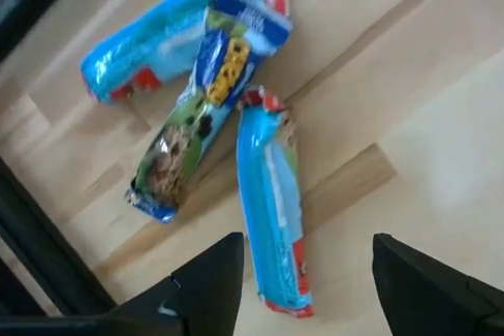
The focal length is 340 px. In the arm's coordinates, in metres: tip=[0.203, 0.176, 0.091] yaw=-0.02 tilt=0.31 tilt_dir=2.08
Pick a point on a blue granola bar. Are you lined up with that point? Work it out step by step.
Blue granola bar: at (274, 202)
Spot straight below the gripper: (319, 210)
Offset right in the picture ≈ -0.022 m
Offset up in the picture ≈ 0.008 m
Picture right, in the arm's axes = (cos(yaw), sin(yaw)) = (cos(-0.02), sin(-0.02)) = (1.000, -0.020)
Picture up, in the arm's axes = (-sin(yaw), cos(yaw)) = (0.020, 1.000)
Move = offset right × picture right + offset up × picture up = -0.022 × (1.000, -0.020) + 0.008 × (0.020, 1.000) = (-0.022, 0.008) m
Target = tip + move = (0.203, 0.176) + (-0.022, 0.008) = (0.181, 0.184) m
Distance to move = √((-0.022)² + 0.008²) = 0.023 m
Lined up (within 0.02 m)? 0.023 ≥ 0.02, so no
